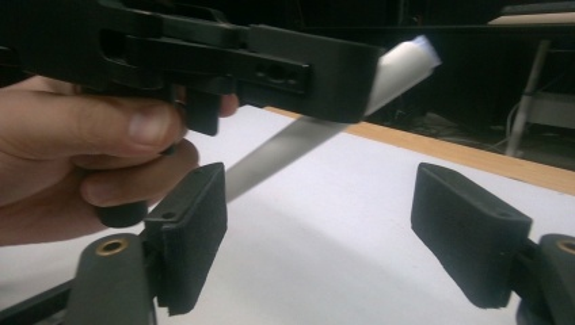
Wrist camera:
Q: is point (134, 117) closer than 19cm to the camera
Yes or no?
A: yes
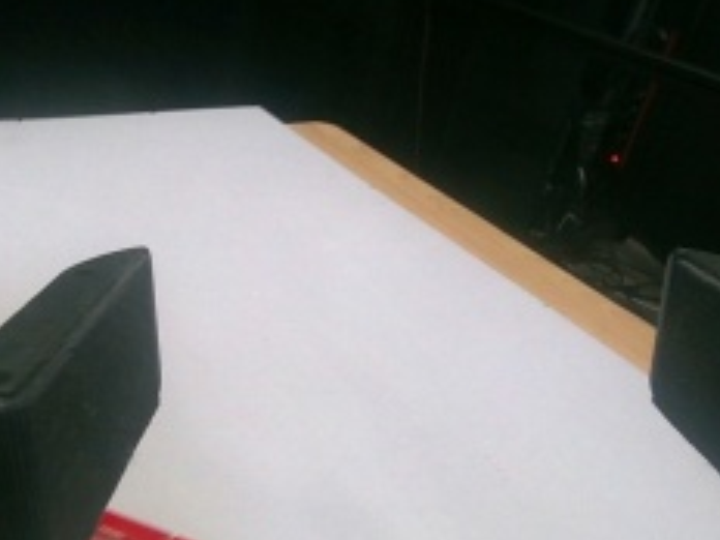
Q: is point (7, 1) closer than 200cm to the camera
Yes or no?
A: yes
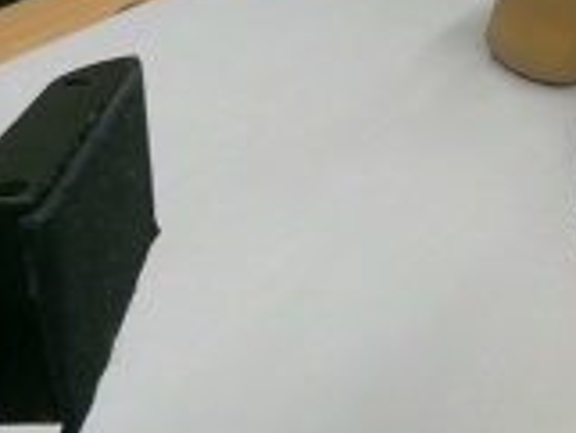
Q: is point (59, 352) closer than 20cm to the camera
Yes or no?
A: yes
